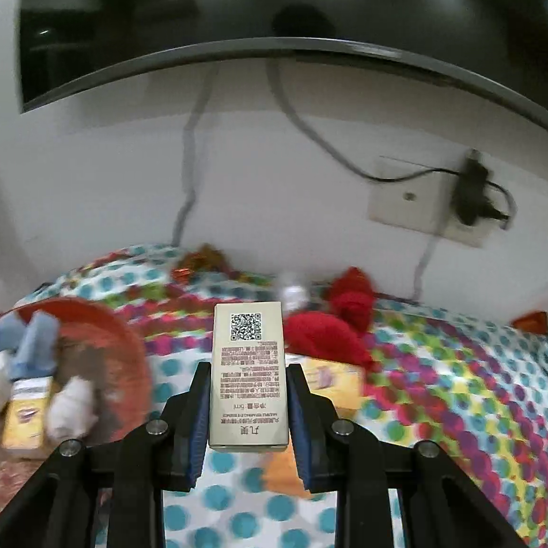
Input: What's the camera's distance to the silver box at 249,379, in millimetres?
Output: 106 mm
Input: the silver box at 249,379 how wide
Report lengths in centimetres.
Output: 2.8 cm
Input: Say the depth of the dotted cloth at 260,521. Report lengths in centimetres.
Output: 18.6 cm
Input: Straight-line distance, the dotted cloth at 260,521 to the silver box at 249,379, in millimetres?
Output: 171 mm
